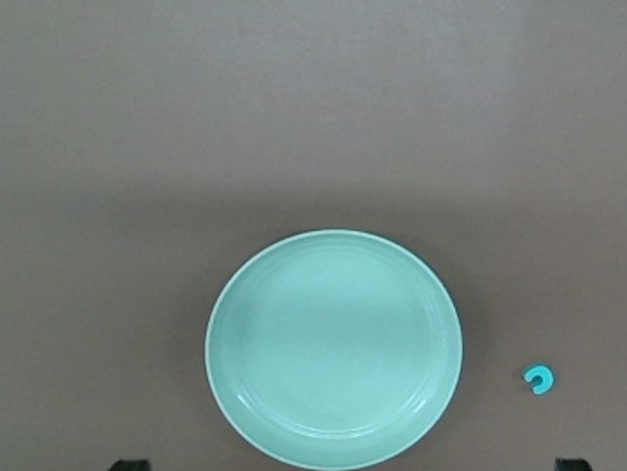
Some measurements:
Query: Point [475, 310] and point [184, 324]: distance in centimeters?
Result: 23.3 cm
Query: Along the viewing direction, how far away is point [475, 310] in centimeters?
Result: 54.5 cm
Query: How far into the scene is point [184, 324], counting from the camera in centimeters?
Result: 55.8 cm
Query: is the camera less than 90 cm away from point [447, 132]
Result: yes
Query: Distance of point [100, 275] relative to point [447, 132] in centimeters?
Result: 29.2 cm
Query: Depth to point [16, 240], please. In centimeters, please.
Result: 55.0 cm
Query: From where this photo was taken, how far away is point [275, 104] in centimeters?
Result: 51.9 cm
Query: For this image, determine the depth of point [100, 275]. In centimeters, please.
Result: 55.3 cm
